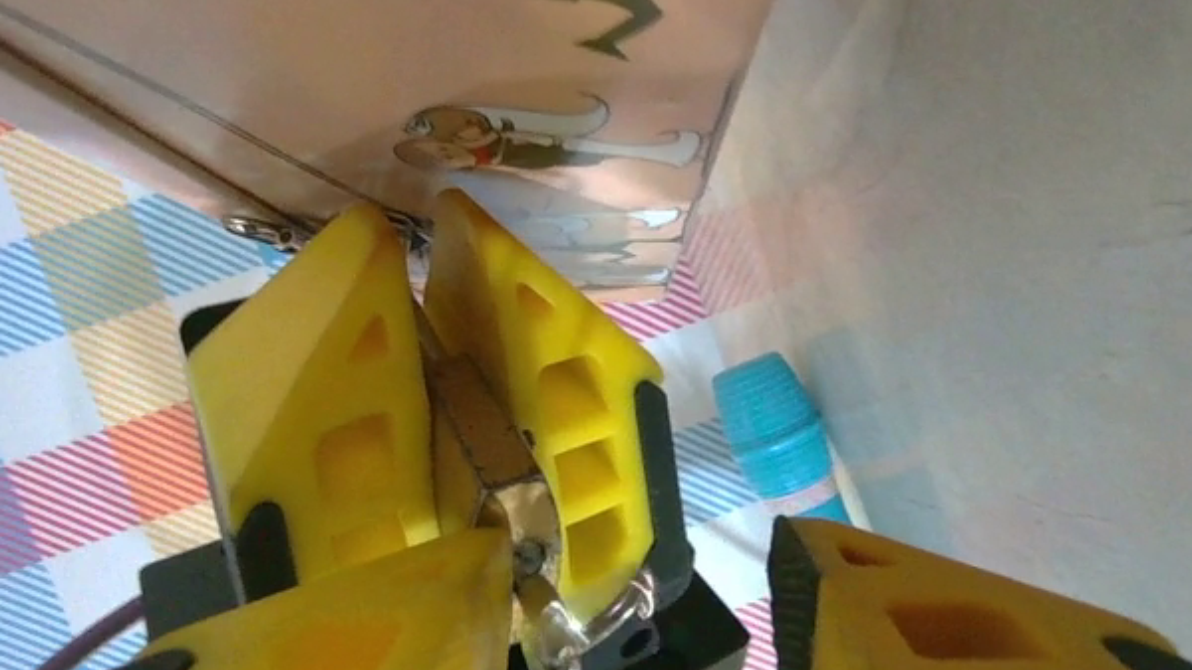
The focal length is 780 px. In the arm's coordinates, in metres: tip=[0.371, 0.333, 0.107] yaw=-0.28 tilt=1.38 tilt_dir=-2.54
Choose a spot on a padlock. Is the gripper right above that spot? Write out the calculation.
Padlock: pixel (477, 438)
Going straight down, the gripper lands at: (639, 563)
Error right in the image ≈ -0.019 m
Error up in the image ≈ 0.002 m
Image right, in the arm's axes = (cos(yaw), sin(yaw)) = (cos(-0.28), sin(-0.28)) = (0.961, -0.276)
Image up, in the arm's axes = (-sin(yaw), cos(yaw)) = (0.276, 0.961)
Move = error right × image right + error up × image up = -0.019 × (0.961, -0.276) + 0.002 × (0.276, 0.961) = (-0.018, 0.007) m
Target = tip + move = (0.371, 0.333) + (-0.018, 0.007) = (0.353, 0.340) m
Distance to move = √((-0.018)² + 0.007²) = 0.019 m
Lined up (within 0.02 m)? 0.019 < 0.02, so yes
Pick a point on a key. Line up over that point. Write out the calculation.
Key: pixel (541, 571)
Going straight down, the gripper lands at: (639, 563)
Error right in the image ≈ -0.002 m
Error up in the image ≈ -0.005 m
Image right, in the arm's axes = (cos(yaw), sin(yaw)) = (cos(-0.28), sin(-0.28)) = (0.961, -0.276)
Image up, in the arm's axes = (-sin(yaw), cos(yaw)) = (0.276, 0.961)
Move = error right × image right + error up × image up = -0.002 × (0.961, -0.276) + (-0.005) × (0.276, 0.961) = (-0.003, -0.004) m
Target = tip + move = (0.371, 0.333) + (-0.003, -0.004) = (0.368, 0.329) m
Distance to move = √((-0.003)² + (-0.004)²) = 0.005 m
Lined up to begin with (within 0.02 m)? 0.005 < 0.02, so yes
